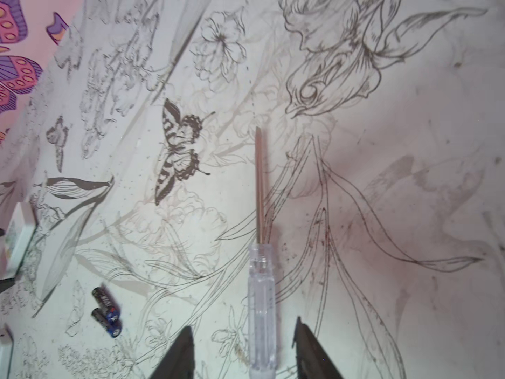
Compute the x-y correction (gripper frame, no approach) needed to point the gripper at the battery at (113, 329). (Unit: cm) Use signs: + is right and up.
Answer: [-12.2, -11.2]
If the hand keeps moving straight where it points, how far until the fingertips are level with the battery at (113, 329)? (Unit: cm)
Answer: 9.1
